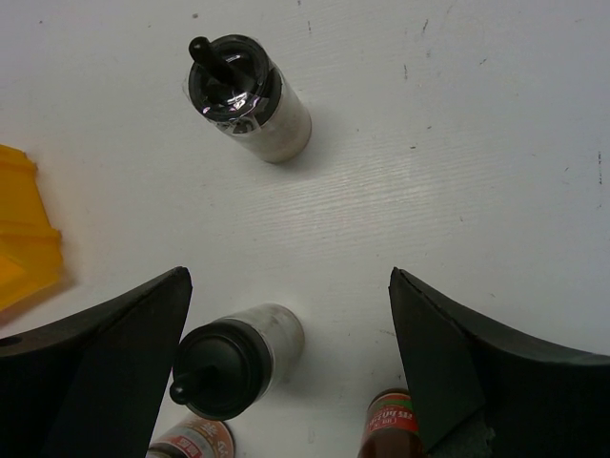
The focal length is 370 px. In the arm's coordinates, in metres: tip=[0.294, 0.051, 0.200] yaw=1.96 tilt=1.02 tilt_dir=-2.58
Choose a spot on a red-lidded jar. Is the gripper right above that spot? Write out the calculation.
Red-lidded jar: pixel (391, 436)
Going straight down, the gripper lands at: (354, 275)
Gap right in the picture ≈ 0.034 m
Gap up in the picture ≈ -0.099 m
Picture right, in the arm's axes = (cos(yaw), sin(yaw)) = (cos(1.96), sin(1.96)) = (-0.379, 0.925)
Picture up, in the arm's axes = (-sin(yaw), cos(yaw)) = (-0.925, -0.379)
Move = gap right * picture right + gap up * picture up = 0.034 * (-0.379, 0.925) + (-0.099) * (-0.925, -0.379) = (0.079, 0.069) m
Target = tip + move = (0.294, 0.051) + (0.079, 0.069) = (0.373, 0.120) m
Distance to move = sqrt(0.079^2 + 0.069^2) = 0.105 m
Lined up (within 0.02 m)? 0.105 >= 0.02, so no
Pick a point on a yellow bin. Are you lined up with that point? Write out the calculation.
Yellow bin: pixel (30, 255)
Going straight down, the gripper lands at: (354, 275)
Gap right in the picture ≈ -0.318 m
Gap up in the picture ≈ 0.017 m
Picture right, in the arm's axes = (cos(yaw), sin(yaw)) = (cos(1.96), sin(1.96)) = (-0.379, 0.925)
Picture up, in the arm's axes = (-sin(yaw), cos(yaw)) = (-0.925, -0.379)
Move = gap right * picture right + gap up * picture up = -0.318 * (-0.379, 0.925) + 0.017 * (-0.925, -0.379) = (0.105, -0.301) m
Target = tip + move = (0.294, 0.051) + (0.105, -0.301) = (0.399, -0.250) m
Distance to move = sqrt(0.105^2 + (-0.301)^2) = 0.319 m
Lined up (within 0.02 m)? 0.319 >= 0.02, so no
